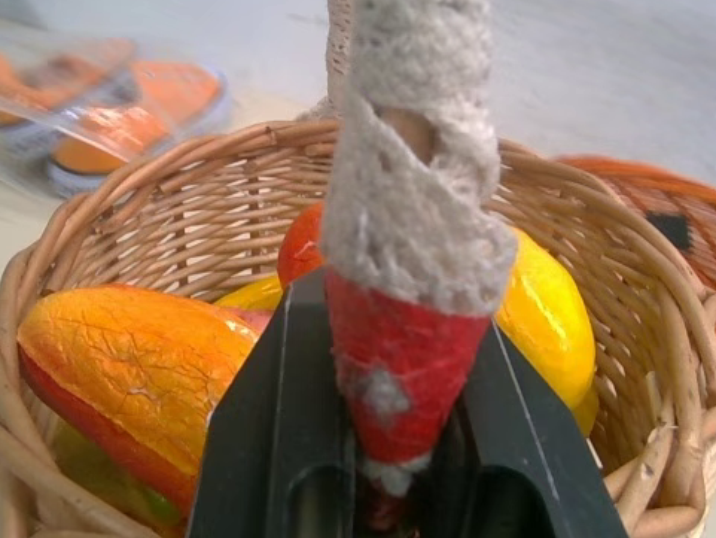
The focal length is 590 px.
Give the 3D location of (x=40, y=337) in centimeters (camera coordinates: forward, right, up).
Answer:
(15.4, -8.5, -1.8)

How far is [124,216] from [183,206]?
31 mm

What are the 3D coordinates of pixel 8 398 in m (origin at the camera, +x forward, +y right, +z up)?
(0.147, -0.090, -0.033)

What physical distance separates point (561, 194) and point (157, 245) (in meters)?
0.157

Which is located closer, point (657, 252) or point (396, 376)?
point (396, 376)

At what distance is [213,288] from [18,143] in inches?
9.14

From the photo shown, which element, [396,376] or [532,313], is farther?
[532,313]

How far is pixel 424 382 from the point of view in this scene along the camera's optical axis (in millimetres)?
59

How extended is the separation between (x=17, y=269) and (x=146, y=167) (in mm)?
63

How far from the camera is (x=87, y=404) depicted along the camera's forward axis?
148 millimetres

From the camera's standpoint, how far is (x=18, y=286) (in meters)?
0.174

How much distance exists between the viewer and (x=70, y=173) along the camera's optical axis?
38.9 centimetres

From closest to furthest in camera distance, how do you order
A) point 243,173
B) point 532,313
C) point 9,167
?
point 532,313 → point 243,173 → point 9,167

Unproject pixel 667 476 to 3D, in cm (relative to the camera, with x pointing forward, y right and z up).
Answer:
(12.1, 6.1, -4.1)

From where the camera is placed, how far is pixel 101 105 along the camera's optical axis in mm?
421

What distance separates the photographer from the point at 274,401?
6.2 cm

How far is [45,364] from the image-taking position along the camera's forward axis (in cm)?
15.2

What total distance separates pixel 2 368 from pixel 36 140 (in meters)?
0.285

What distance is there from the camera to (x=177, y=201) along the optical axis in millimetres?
239

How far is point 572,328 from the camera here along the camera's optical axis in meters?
0.171

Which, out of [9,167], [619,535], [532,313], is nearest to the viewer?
[619,535]

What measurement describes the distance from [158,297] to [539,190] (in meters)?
0.147
